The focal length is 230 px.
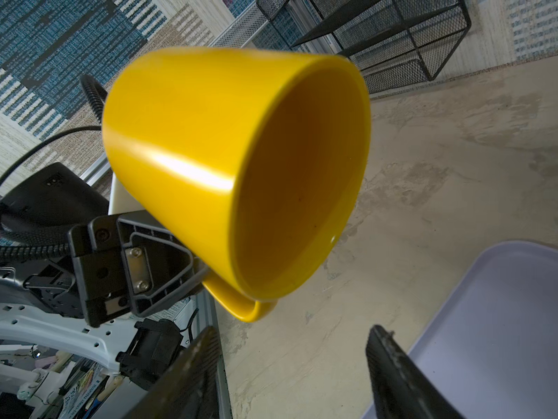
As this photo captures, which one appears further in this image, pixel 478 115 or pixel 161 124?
pixel 478 115

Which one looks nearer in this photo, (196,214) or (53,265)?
(196,214)

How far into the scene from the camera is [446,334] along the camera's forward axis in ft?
0.744

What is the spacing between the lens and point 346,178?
0.333 ft

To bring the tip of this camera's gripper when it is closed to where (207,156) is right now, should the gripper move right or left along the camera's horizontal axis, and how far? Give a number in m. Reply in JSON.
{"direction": "left", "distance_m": 0.023}

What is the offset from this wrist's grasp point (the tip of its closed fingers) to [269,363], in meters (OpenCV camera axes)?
(-0.019, 0.175, 0.277)

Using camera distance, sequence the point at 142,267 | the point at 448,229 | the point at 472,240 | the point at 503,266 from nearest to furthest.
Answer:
the point at 142,267
the point at 503,266
the point at 472,240
the point at 448,229

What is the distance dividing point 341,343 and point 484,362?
0.151 meters

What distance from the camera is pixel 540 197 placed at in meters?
0.238

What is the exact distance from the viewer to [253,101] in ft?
0.189

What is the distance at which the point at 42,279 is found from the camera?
0.206 metres

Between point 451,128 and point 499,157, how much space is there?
117mm

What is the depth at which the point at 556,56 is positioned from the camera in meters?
0.329

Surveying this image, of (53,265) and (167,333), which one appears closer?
(53,265)

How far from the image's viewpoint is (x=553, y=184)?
0.777 feet

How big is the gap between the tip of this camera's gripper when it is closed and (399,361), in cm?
4.1

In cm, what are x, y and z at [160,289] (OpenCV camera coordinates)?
(-7.5, 4.8, 15.7)

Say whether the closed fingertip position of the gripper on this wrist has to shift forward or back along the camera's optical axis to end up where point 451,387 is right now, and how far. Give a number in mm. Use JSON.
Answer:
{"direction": "forward", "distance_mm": 108}

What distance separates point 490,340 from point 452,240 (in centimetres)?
11.2

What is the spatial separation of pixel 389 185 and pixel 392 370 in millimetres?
397

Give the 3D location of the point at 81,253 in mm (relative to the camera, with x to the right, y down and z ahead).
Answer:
(-130, 27, 164)

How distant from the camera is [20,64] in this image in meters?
0.528

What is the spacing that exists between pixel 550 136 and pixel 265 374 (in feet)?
1.589

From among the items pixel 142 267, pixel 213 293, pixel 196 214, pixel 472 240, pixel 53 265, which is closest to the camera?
pixel 196 214

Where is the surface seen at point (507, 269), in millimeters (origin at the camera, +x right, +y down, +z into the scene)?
(228, 56, 221)

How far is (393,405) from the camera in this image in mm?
74

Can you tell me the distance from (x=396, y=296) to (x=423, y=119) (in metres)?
0.358
